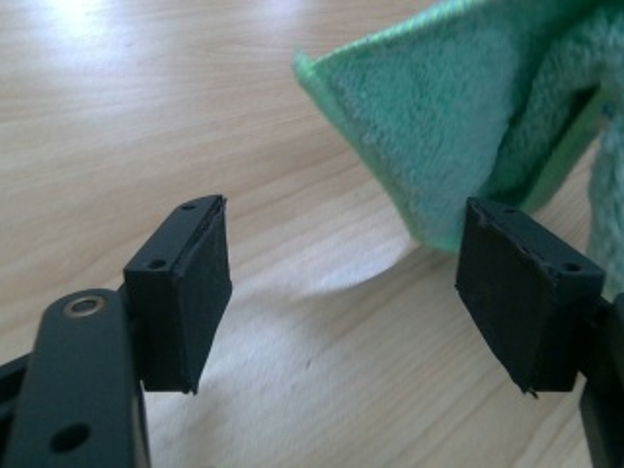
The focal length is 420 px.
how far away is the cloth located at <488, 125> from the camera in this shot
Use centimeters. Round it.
14 centimeters.
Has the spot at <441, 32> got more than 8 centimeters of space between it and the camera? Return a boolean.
True
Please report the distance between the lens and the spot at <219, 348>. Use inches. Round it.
6 inches.
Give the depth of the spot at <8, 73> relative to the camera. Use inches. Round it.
8 inches.
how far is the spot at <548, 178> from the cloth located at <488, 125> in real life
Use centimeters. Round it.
3 centimeters.
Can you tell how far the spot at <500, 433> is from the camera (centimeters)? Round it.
14 centimeters.
